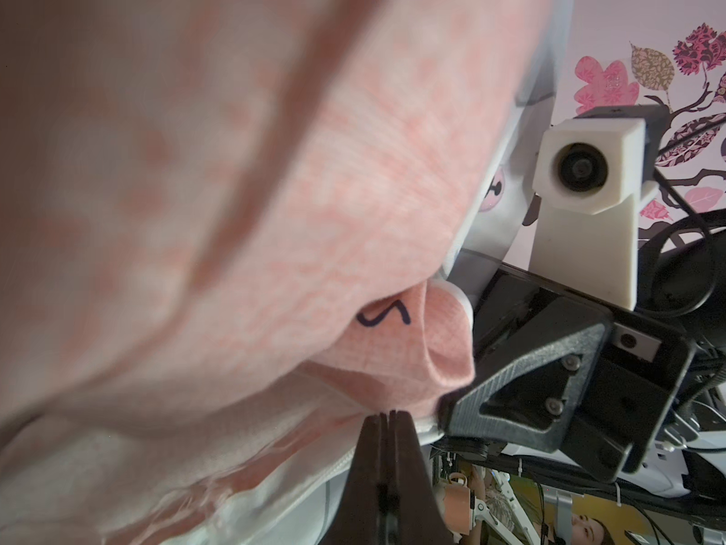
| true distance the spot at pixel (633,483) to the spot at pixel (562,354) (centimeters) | 37.6 |
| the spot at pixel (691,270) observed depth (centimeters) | 15.9 |
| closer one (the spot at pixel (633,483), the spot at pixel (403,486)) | spot at pixel (403,486) |
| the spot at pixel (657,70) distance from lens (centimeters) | 51.7 |
